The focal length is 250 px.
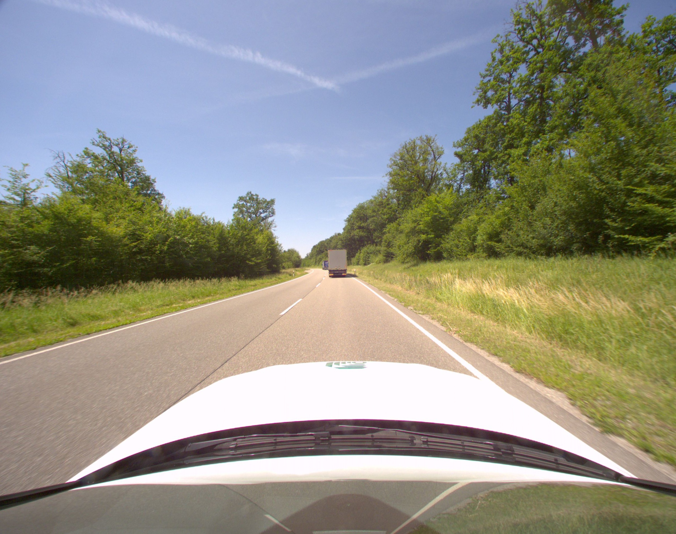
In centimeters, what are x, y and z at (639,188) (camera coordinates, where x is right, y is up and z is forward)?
(861, 220, 734)

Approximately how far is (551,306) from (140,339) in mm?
9197

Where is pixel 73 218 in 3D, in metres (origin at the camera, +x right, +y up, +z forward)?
(-14.29, 2.45, 13.41)

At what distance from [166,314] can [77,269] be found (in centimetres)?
1025

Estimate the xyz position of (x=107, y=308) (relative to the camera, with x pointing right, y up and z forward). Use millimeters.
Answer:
(-9813, -1787, 10551)

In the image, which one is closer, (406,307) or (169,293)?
(406,307)

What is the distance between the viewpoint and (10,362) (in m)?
4.37

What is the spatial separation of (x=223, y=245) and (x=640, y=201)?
109 ft

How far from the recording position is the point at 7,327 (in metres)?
6.34

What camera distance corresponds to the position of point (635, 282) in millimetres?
5764

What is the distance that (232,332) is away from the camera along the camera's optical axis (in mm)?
6038

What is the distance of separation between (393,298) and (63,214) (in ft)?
55.3

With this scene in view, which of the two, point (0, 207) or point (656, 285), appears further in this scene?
point (0, 207)

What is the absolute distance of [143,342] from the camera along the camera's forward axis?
548cm

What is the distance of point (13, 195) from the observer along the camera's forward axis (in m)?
12.0

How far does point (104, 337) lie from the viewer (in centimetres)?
586

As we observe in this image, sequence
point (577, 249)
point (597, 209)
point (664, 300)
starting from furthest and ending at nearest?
point (577, 249)
point (597, 209)
point (664, 300)

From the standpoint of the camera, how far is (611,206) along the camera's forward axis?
328 inches

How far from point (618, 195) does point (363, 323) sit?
950cm

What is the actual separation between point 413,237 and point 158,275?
76.3 feet

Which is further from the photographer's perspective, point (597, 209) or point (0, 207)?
point (0, 207)

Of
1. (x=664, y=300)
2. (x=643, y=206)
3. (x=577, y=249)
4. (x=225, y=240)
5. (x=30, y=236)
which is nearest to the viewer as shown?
(x=664, y=300)

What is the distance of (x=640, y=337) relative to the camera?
414cm
